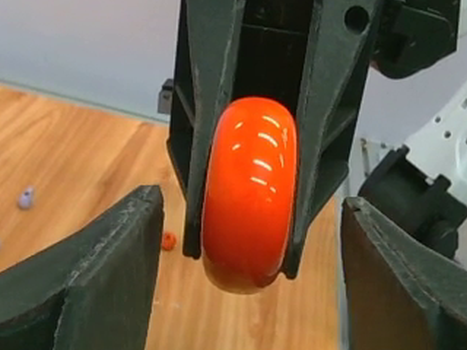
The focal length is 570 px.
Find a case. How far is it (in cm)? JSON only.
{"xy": [250, 193], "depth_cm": 12.2}
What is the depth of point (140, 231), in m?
0.12
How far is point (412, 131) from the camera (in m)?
0.82
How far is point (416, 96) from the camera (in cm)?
79.8
